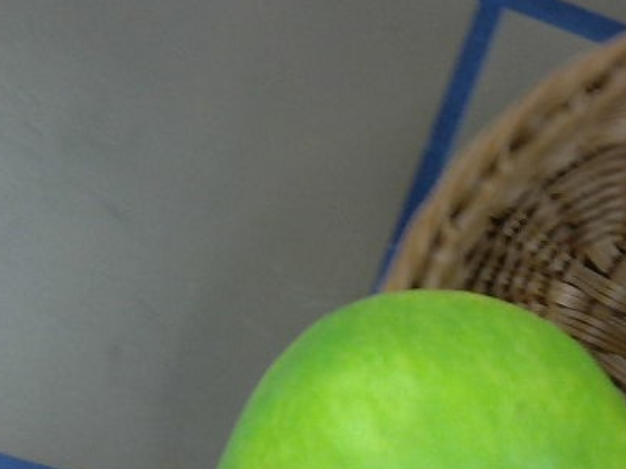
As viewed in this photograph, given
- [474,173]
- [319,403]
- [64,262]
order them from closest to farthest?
[319,403], [474,173], [64,262]

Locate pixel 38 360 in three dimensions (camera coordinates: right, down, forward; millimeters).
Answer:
(-106, 49, 294)

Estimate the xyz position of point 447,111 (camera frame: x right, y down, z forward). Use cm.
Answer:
(5.0, -4.6, 27.2)

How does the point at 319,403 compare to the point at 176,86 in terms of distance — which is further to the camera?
the point at 176,86

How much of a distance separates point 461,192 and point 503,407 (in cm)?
8.7

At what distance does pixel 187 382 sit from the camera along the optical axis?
0.966 ft

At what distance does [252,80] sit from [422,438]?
0.171 meters

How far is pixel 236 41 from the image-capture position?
0.270m

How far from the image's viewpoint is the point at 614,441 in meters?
0.139

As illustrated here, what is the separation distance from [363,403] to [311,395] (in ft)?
0.038

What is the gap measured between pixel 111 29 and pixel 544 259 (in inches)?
7.02

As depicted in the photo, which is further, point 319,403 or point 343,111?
point 343,111

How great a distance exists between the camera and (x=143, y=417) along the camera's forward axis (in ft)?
0.976

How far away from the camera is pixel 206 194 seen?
0.280 meters

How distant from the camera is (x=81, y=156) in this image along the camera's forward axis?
0.279 m

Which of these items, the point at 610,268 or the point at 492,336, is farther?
the point at 610,268

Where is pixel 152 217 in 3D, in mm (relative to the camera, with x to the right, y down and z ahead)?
(-60, -6, 282)

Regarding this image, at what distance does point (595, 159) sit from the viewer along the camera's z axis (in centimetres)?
26.5

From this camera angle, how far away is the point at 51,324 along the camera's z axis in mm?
291

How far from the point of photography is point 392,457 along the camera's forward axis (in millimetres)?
135

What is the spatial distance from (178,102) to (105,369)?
0.355 feet

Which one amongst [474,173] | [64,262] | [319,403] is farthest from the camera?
[64,262]
